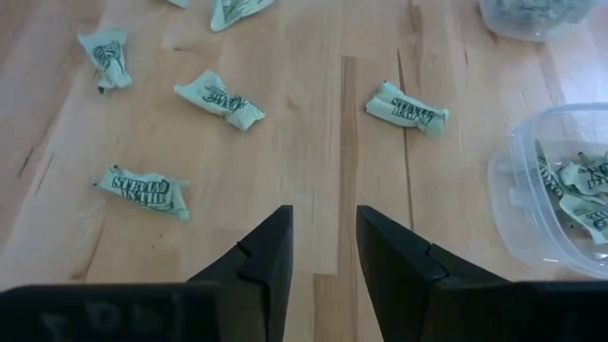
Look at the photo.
The photo places the spot at pixel <320, 98> at a depth of 214 mm.
For the tub located at <561, 190> versus the spot at pixel <369, 242>, closer to the camera is the spot at pixel <369, 242>.
The camera depth at the spot at pixel <259, 203> is 182 mm.
The extra depth of the spot at pixel <129, 244> over the spot at pixel <419, 275> is 101 mm.
The spot at pixel <427, 118> appears at a camera distance of 205 mm.
The vector from the tub located at <561, 190> to the spot at pixel <192, 80> has a length of 249 mm.
The segment joining the spot at pixel <320, 98> and the spot at pixel <419, 275> has a length of 166 mm.
From where the picture was taken, the spot at pixel <192, 80> is about 209 mm away.
